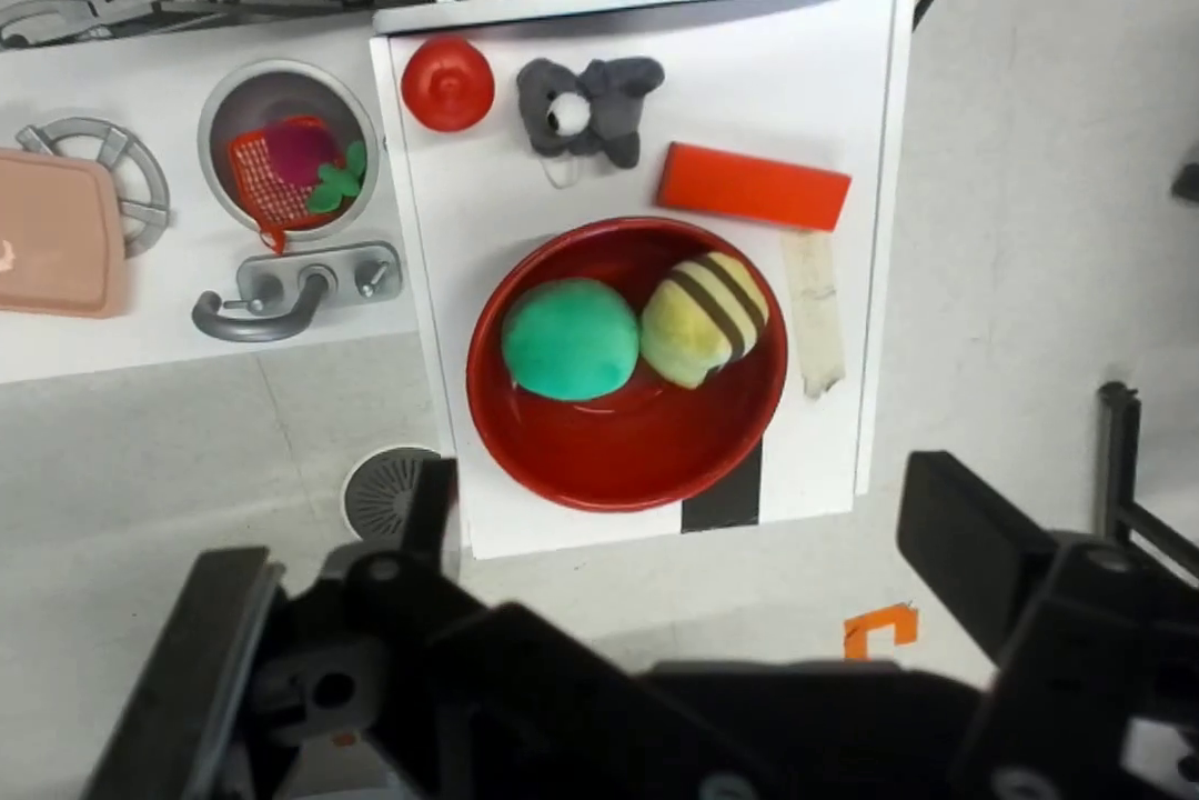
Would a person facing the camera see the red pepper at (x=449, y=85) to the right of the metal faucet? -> No.
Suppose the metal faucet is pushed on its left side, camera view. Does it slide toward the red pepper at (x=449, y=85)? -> Yes.
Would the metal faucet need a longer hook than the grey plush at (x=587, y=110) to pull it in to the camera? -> Yes.
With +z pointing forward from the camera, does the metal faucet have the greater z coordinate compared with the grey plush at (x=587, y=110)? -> Yes.
